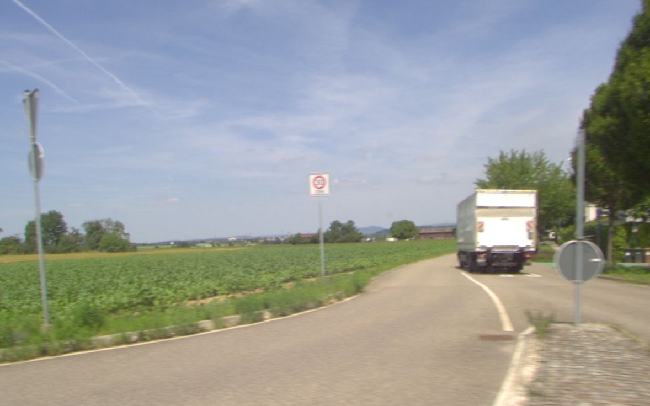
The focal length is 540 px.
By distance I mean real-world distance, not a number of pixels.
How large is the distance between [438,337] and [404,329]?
0.96m

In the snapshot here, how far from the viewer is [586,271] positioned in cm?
782

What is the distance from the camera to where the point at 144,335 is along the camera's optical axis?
832 cm

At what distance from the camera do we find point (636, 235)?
35.8 m

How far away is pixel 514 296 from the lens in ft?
46.8

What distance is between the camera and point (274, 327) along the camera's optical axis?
9487mm

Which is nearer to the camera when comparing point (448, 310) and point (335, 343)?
point (335, 343)

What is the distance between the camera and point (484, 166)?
4412 centimetres

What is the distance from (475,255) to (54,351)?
866 inches

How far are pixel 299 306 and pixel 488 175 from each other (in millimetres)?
35431

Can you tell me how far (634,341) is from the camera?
6925mm

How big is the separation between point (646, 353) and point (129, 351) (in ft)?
21.7

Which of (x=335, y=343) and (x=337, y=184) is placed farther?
(x=337, y=184)

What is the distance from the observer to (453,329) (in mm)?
9067

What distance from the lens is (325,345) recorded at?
7.70 m

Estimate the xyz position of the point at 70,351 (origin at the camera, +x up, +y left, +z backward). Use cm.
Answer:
(-207, 372, -755)

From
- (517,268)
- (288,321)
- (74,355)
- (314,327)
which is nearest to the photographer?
(74,355)

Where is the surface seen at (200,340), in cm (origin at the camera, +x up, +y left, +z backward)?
(-210, 198, -833)

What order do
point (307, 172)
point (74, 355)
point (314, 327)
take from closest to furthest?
point (74, 355), point (314, 327), point (307, 172)

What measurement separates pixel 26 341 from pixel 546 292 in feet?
42.7

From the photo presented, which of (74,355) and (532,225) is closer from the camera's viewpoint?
(74,355)

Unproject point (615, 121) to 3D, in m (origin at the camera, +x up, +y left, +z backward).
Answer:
(2.60, -9.84, -19.36)

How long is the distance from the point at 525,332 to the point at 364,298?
610cm
